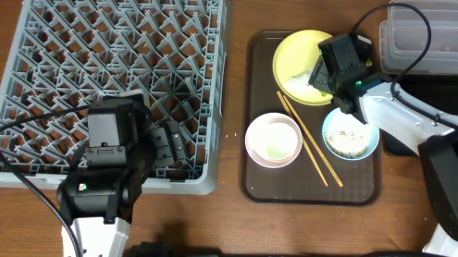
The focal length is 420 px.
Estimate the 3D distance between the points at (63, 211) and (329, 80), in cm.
52.3
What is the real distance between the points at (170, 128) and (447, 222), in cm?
42.8
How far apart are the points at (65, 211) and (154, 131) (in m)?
0.205
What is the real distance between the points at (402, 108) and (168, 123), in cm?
36.3
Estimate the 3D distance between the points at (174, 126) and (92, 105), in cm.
16.1
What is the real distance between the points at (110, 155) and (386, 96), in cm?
39.0
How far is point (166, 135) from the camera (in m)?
0.662
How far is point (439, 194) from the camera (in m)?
0.486
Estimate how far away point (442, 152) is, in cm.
47.2
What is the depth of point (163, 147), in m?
0.667
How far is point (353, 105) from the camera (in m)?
0.679
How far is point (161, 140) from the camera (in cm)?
66.4
